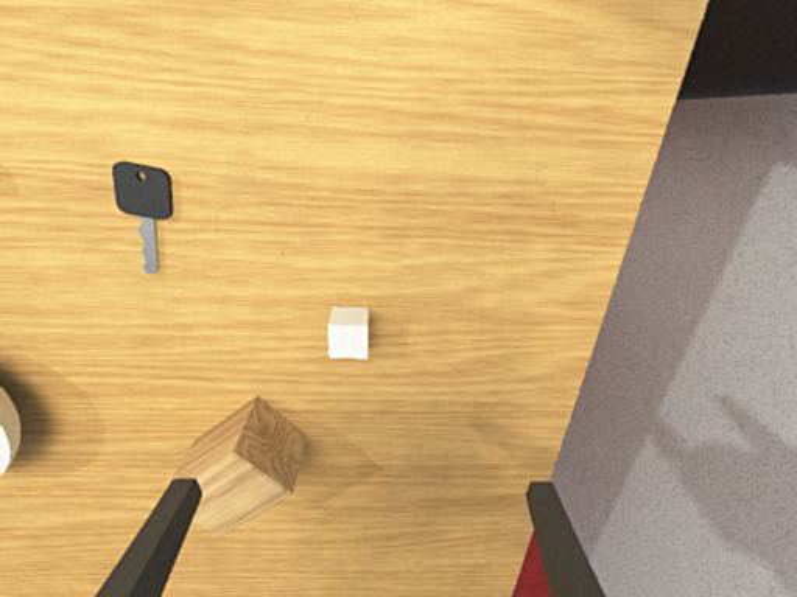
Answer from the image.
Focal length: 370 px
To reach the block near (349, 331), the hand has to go left.
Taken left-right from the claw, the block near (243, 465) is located 3 inches left.
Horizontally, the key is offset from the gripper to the left.
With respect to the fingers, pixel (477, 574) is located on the right.
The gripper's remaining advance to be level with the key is 4 inches.
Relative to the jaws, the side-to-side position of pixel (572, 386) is 5 inches right.
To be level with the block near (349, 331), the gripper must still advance 3 inches.
